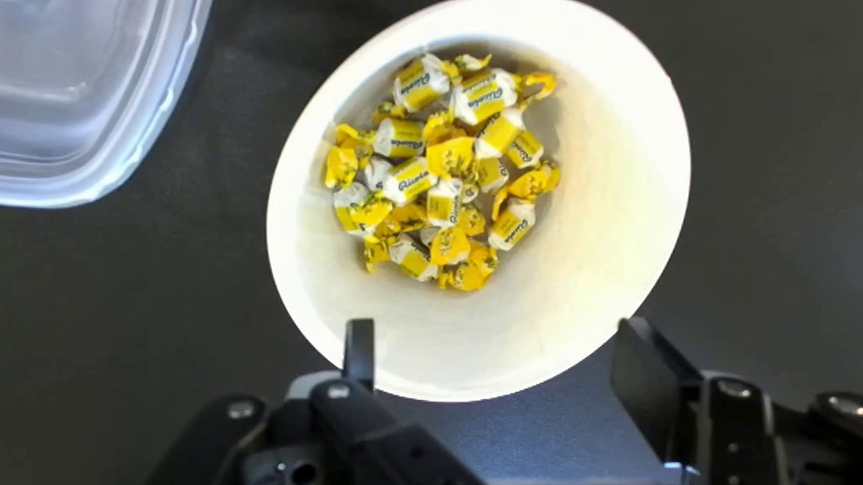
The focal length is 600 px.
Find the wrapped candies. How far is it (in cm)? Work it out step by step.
Position in the image: (453, 156)
Opposite edges: (417, 280), (468, 55)
Apparent span = sqrt((468 - 417)^2 + (280 - 55)^2) = 231 px
Real span: about 10.3 cm
Distance from the camera = focal length * real span / apparent span = 600 * 10.3 / 231 = 26.8 cm
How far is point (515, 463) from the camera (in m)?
0.402
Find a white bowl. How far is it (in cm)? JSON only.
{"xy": [608, 188], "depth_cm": 26.1}
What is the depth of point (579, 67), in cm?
22.4
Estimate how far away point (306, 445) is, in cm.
11.5
